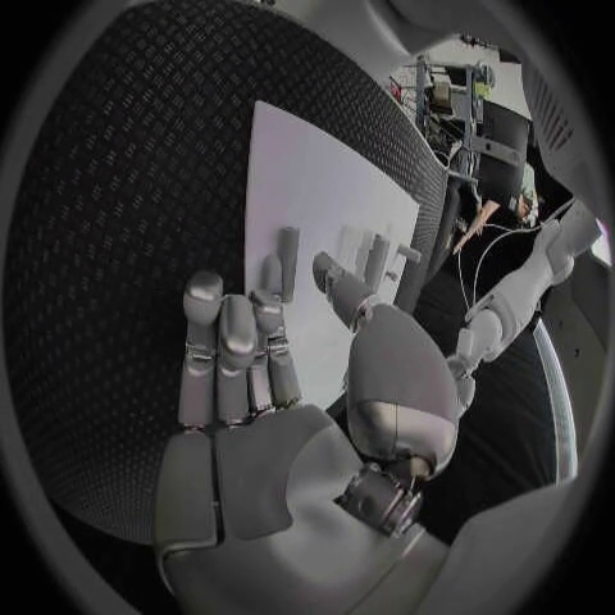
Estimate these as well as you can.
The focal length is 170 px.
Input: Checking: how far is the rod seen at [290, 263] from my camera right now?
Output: roughly 0.135 metres
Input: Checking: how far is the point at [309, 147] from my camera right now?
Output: roughly 0.114 metres
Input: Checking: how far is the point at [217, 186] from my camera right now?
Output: roughly 0.092 metres
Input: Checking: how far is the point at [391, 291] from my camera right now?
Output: roughly 0.354 metres
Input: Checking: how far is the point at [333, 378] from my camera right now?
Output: roughly 0.321 metres
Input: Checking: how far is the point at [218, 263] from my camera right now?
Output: roughly 0.112 metres
